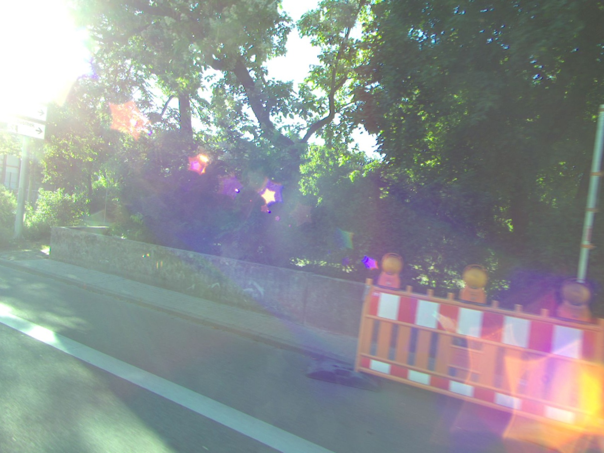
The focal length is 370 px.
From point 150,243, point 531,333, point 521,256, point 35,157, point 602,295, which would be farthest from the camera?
point 35,157

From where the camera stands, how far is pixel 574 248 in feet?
18.0

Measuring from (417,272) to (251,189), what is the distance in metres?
3.94

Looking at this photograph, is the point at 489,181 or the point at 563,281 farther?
the point at 489,181

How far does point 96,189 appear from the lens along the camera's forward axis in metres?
36.7

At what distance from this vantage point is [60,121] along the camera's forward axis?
45.0 feet

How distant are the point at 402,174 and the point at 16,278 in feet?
24.8

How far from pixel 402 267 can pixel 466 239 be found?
121cm

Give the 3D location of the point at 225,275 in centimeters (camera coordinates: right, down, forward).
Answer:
(-136, 83, 659)

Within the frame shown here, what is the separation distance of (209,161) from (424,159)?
5666 mm

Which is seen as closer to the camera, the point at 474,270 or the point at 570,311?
the point at 570,311

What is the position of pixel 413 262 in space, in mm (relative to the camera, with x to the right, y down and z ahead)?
(1973, 605, 6543)

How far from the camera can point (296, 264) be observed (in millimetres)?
9358

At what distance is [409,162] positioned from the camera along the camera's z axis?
7183mm

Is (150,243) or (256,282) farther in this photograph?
(150,243)

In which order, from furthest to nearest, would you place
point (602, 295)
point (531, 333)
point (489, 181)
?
1. point (489, 181)
2. point (602, 295)
3. point (531, 333)

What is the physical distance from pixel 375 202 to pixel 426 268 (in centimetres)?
146

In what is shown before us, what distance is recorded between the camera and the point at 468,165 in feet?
22.7

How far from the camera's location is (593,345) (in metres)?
3.22

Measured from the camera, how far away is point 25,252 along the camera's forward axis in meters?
9.80

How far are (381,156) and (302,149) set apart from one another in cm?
187

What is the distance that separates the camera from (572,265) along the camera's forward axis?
5356 mm

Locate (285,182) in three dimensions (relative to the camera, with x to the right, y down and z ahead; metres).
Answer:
(-0.43, -1.09, 9.80)
